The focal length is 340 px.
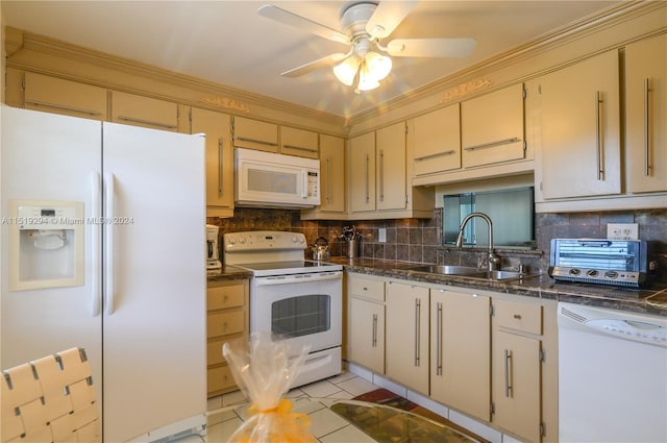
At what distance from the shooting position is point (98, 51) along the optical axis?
2.10 metres

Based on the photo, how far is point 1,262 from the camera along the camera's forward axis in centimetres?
139

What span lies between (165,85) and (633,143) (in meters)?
2.83

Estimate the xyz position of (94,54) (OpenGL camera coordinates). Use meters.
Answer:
(-1.49, 1.04, -2.10)

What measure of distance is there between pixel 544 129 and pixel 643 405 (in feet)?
4.61

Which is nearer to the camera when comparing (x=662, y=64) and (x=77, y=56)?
(x=662, y=64)

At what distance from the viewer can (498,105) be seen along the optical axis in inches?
86.0

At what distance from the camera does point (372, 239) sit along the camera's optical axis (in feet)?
11.4

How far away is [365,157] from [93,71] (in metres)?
2.14

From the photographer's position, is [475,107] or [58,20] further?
[475,107]

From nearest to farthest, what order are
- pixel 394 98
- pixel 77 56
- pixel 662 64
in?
pixel 662 64
pixel 77 56
pixel 394 98

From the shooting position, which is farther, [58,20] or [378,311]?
[378,311]

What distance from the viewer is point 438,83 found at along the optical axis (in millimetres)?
2494

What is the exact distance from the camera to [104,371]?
5.22 ft

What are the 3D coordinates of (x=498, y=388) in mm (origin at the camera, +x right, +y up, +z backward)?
(884, -893, -1809)

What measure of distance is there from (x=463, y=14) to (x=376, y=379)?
2475 mm

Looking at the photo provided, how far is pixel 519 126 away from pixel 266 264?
2123mm

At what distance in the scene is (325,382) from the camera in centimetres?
264

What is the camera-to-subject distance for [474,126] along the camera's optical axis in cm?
232

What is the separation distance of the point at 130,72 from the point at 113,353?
5.85ft

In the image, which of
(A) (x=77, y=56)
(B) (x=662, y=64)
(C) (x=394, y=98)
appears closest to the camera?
(B) (x=662, y=64)

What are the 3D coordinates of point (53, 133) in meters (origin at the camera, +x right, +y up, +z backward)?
(-1.24, 0.39, -1.50)

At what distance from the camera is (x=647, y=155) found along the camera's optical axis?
160 cm
